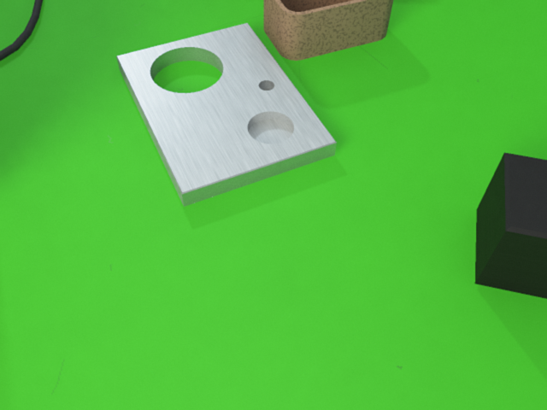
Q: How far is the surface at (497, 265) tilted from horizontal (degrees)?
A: 90 deg
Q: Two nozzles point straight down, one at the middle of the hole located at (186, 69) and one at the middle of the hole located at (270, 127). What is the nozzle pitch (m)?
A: 0.060 m
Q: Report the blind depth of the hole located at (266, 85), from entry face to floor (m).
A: 0.006 m
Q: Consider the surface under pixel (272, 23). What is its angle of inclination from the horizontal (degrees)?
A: 90 deg
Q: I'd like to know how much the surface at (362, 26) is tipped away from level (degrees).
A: 90 deg
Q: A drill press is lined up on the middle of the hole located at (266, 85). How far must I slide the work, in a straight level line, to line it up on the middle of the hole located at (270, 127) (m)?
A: 0.030 m
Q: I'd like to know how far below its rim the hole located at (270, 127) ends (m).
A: 0.005 m
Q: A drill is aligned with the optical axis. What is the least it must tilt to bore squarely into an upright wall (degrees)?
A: 52 deg
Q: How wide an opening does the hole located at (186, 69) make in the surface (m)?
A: 0.038 m
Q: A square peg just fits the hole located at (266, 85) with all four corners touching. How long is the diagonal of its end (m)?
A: 0.008 m
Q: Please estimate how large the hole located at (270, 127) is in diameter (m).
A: 0.022 m
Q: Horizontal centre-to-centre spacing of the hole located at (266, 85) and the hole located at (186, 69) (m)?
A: 0.043 m
